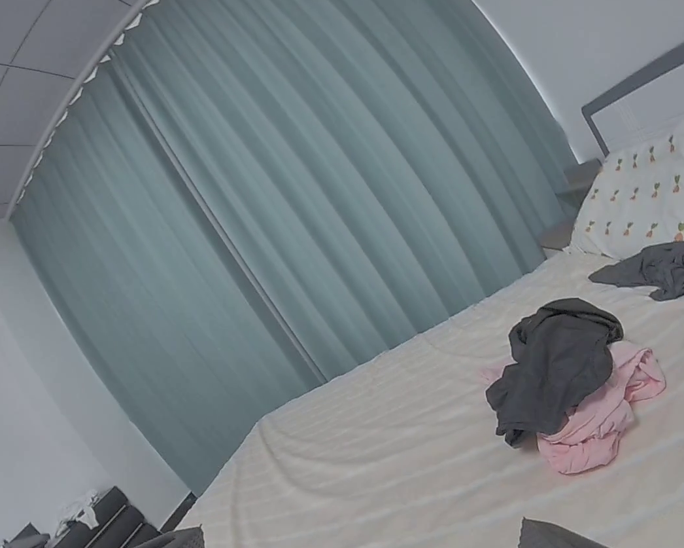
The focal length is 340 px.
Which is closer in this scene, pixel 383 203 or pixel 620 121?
pixel 620 121

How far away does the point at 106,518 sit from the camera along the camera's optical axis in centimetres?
162.3

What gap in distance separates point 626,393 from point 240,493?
3.421 ft

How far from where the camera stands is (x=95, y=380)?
2.230 m

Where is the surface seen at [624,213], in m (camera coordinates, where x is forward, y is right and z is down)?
(0.805, 0.789, -0.218)

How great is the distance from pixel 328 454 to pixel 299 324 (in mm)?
1021

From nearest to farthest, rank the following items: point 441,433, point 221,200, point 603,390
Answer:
point 603,390, point 441,433, point 221,200

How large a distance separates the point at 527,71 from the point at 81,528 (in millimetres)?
3579

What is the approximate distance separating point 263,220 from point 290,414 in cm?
98.3

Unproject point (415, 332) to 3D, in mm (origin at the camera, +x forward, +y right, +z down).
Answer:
(1669, 372, 289)

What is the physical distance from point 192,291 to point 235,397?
697 millimetres

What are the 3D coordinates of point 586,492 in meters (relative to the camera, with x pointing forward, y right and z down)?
(0.296, 0.305, 0.248)

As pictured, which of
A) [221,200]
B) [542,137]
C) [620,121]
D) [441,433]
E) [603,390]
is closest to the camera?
[603,390]

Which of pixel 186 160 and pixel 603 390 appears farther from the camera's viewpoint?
pixel 186 160

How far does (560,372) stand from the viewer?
16.84 inches

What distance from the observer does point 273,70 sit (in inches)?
65.42

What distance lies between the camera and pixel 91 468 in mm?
1821

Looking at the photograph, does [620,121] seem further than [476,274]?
No

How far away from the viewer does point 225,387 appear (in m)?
1.959

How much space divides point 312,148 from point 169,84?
3.246 feet

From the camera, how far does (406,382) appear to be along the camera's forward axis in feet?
3.236

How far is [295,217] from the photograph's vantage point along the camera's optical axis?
1.739m

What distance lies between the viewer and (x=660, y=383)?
0.362 m
